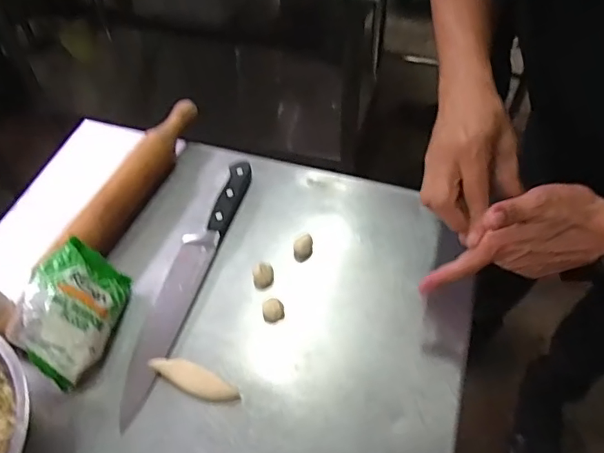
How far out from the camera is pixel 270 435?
0.51m

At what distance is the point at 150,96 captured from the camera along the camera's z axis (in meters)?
2.26

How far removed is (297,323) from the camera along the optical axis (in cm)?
58.3

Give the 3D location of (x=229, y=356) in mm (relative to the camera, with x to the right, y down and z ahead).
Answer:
(-78, 140, 557)

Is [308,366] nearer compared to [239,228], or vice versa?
[308,366]

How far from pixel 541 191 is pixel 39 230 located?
62.5 cm

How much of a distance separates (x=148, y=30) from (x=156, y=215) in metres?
1.67

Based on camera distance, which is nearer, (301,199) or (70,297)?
(70,297)

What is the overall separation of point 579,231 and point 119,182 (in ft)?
1.68

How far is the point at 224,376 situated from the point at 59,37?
193.1 centimetres

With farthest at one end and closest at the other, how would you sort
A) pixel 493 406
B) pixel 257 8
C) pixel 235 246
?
pixel 257 8 → pixel 493 406 → pixel 235 246

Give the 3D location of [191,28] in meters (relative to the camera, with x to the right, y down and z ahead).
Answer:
(-0.453, -0.810, 2.111)

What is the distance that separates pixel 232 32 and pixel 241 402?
186.4 cm

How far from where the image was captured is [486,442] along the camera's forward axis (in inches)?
49.59

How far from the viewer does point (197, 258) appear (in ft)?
2.07

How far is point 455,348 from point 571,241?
0.18 metres

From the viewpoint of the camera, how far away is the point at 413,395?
0.53 metres

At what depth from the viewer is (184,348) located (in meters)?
0.56

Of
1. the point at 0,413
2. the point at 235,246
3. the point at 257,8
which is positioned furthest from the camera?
the point at 257,8

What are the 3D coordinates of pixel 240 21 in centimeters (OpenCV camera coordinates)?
(-24.6, -81.9, 206.1)

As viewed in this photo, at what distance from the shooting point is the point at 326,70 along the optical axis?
81.45 inches

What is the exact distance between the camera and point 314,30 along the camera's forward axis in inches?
77.79

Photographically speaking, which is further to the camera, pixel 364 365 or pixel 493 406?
pixel 493 406
